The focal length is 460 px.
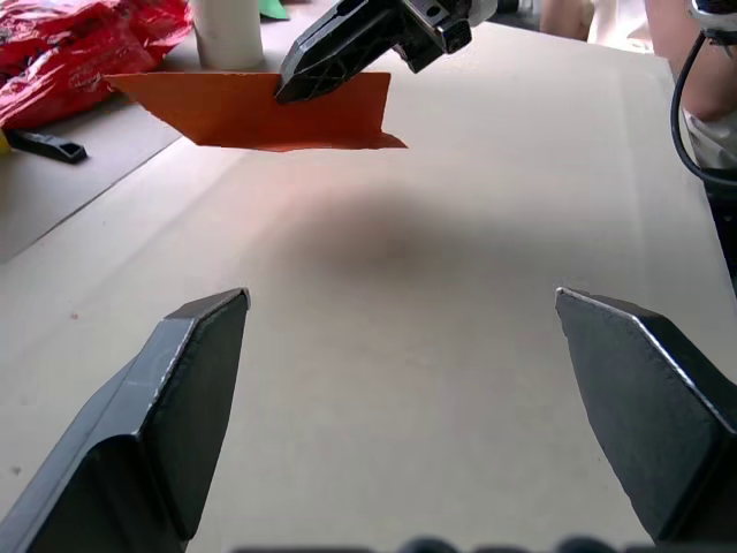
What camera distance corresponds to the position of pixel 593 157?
37.7 centimetres

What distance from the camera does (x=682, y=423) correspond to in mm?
64

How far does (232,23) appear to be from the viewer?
1.369 feet

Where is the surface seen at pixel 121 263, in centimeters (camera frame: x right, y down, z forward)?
(-14.5, -0.7, 26.3)

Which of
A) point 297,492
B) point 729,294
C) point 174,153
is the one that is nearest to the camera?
point 297,492

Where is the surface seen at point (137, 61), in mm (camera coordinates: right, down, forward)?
(-209, -193, 404)

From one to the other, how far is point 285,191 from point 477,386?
0.619 feet

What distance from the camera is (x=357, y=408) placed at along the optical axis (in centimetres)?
20.4

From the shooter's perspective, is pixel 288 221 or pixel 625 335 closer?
pixel 625 335

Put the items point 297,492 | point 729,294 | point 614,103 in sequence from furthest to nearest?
point 614,103
point 729,294
point 297,492

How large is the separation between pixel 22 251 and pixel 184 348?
265mm

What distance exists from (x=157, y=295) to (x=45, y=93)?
0.729ft

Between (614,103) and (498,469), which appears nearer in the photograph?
(498,469)

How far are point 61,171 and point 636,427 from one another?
377 mm

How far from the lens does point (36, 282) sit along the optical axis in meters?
0.249

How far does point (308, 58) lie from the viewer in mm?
223

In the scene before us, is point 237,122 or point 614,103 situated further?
point 614,103

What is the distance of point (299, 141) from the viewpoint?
0.291m

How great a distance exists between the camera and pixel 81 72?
36.1 centimetres

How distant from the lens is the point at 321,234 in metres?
0.287

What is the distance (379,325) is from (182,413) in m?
0.175

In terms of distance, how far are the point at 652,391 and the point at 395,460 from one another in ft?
0.445

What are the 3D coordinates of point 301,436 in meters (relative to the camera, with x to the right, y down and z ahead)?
(-0.029, 0.069, 0.193)
